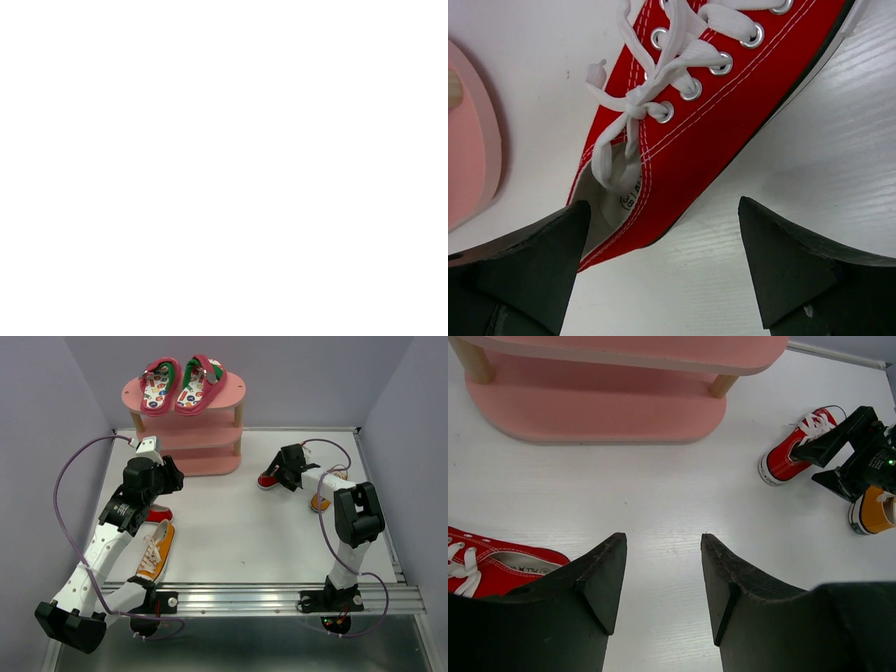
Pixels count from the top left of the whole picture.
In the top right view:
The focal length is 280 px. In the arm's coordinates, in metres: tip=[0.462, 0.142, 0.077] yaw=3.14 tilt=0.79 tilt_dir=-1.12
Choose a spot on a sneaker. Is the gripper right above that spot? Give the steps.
Sneaker: at (707, 105)
Spot straight below the gripper: (663, 205)
Offset right in the picture ~ 0.029 m
Offset up in the picture ~ 0.051 m
Picture right, in the arm's axes = (cos(yaw), sin(yaw)) = (cos(3.14), sin(3.14)) = (-1.000, 0.002)
Picture up, in the arm's axes = (-sin(yaw), cos(yaw)) = (-0.002, -1.000)
Move = offset right * picture right + offset up * picture up = 0.029 * (-1.000, 0.002) + 0.051 * (-0.002, -1.000) = (-0.029, -0.051) m
Target = tip + move = (0.462, 0.142) + (-0.029, -0.051) = (0.433, 0.091) m
Distance to move = sqrt((-0.029)**2 + (-0.051)**2) = 0.059 m
Lined up (within 0.02 m)? 0.059 >= 0.02, so no
